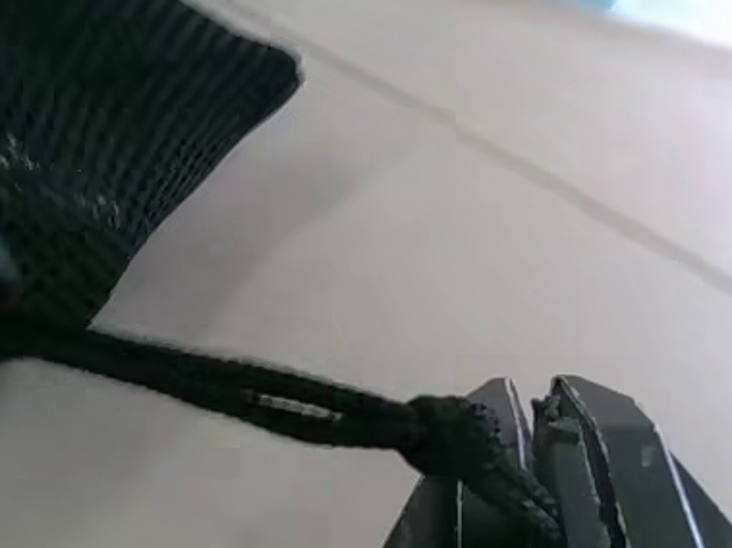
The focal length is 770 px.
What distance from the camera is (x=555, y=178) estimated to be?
0.859ft

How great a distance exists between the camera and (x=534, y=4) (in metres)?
0.345

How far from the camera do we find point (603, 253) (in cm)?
23.9

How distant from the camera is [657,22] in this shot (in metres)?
0.349

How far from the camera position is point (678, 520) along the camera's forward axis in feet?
0.210

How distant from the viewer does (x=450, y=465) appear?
6.7cm

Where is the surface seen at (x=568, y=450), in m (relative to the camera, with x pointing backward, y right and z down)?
(-0.075, 0.020, 0.018)

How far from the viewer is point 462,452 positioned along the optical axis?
0.220 feet

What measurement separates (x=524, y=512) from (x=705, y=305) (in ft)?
0.614

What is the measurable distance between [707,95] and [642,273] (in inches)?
4.91

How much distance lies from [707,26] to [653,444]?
337 millimetres

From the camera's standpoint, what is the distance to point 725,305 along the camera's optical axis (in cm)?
22.9

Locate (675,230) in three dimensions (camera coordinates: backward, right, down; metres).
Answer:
(-0.251, 0.103, -0.015)

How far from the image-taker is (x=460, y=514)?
68mm

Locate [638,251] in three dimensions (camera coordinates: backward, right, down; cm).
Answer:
(-24.1, 8.7, -0.7)

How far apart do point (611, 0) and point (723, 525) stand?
0.336 metres
